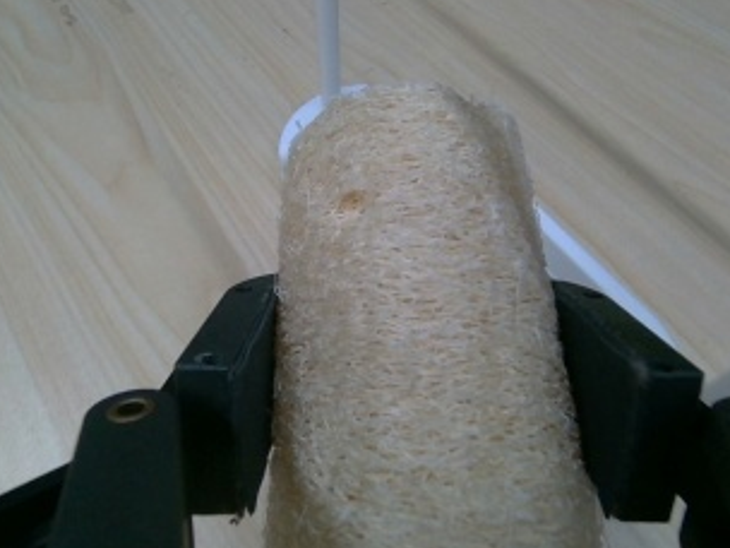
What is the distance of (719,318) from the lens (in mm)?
180

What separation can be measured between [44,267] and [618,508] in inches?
7.37

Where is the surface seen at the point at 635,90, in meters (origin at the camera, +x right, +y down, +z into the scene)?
(0.122, -0.083, 0.237)

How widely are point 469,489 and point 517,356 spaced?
0.020 metres

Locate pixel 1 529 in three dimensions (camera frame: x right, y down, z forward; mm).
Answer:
(-43, 30, 61)

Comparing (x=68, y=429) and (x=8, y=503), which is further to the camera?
(x=68, y=429)

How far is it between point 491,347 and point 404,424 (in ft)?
0.055

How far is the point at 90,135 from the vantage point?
0.213 meters

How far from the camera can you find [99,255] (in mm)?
184

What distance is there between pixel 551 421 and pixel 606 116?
19.4cm

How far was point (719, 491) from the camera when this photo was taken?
0.200ft

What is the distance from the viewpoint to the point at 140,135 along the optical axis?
21.3 centimetres

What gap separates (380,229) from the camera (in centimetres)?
8.1

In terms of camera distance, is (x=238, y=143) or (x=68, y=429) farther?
(x=238, y=143)

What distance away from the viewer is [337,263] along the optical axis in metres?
0.083

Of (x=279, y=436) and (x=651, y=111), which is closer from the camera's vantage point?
(x=279, y=436)

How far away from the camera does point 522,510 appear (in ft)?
0.222
